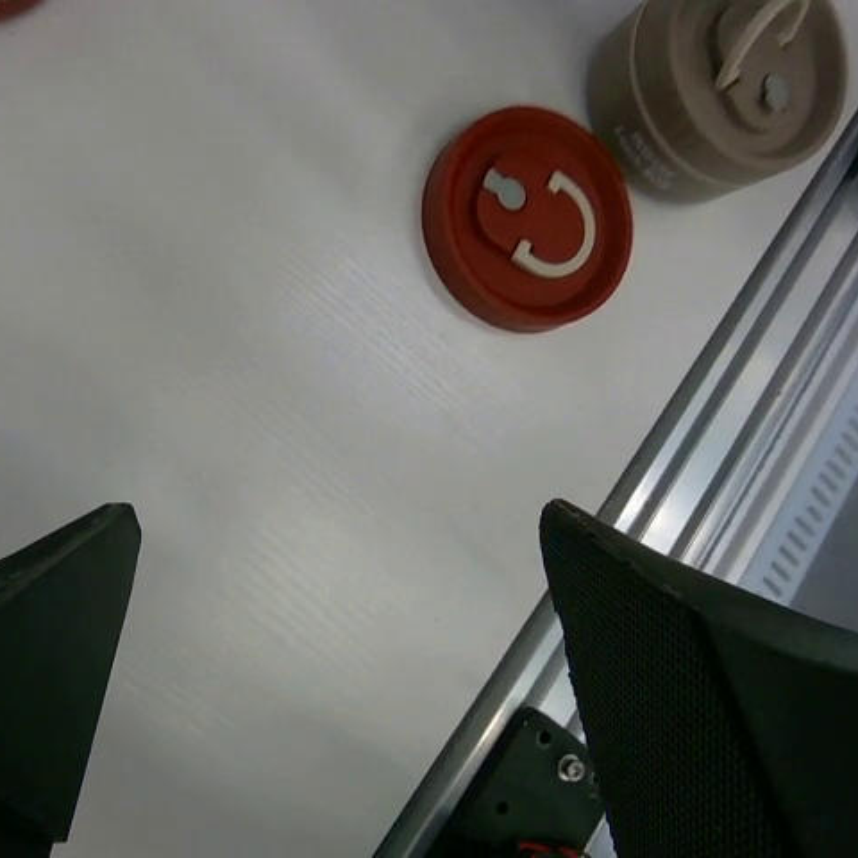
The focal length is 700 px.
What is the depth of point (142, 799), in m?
0.304
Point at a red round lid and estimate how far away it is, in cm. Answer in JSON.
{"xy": [528, 224], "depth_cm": 35.6}
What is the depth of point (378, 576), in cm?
34.1
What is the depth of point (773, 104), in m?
0.346
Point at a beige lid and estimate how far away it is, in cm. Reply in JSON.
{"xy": [739, 79], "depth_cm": 34.3}
